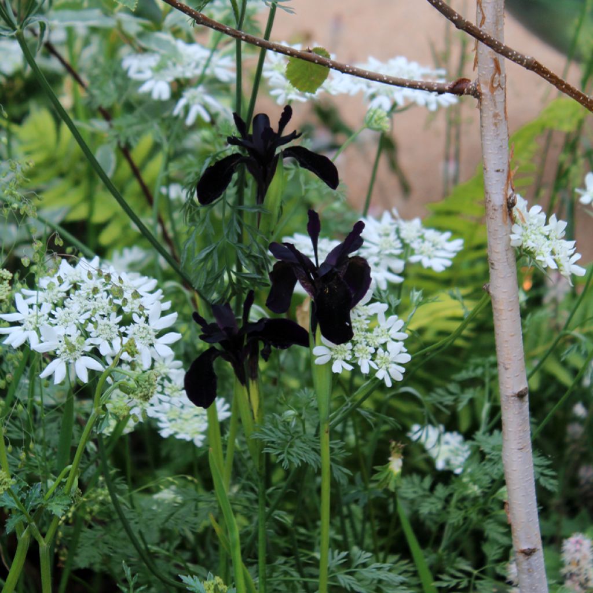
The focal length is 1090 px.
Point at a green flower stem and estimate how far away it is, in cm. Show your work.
Position in the image: (94, 162)
Endpoints: (16, 36), (189, 285)
Size in the image = √((189 - 16)² + (285 - 36)²) = 303 px
True size ≈ 17.0 cm
Distance from the camera = focal length × true size / size in the image = 1090 × 17.0 / 303 = 61.2 cm
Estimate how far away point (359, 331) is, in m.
0.610
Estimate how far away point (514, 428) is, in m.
0.621
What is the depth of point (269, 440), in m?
0.625
